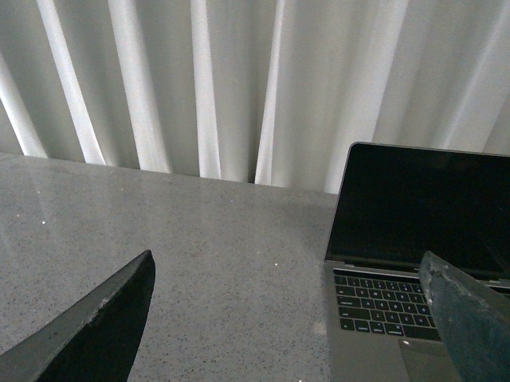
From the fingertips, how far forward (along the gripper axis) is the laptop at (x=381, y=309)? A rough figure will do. ~21 cm
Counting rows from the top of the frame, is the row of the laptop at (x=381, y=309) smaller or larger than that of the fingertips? larger
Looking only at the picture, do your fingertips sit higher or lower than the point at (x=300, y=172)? lower
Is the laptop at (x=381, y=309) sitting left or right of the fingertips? right
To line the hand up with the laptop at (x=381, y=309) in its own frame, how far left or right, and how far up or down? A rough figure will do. right 16 cm / down 27 cm
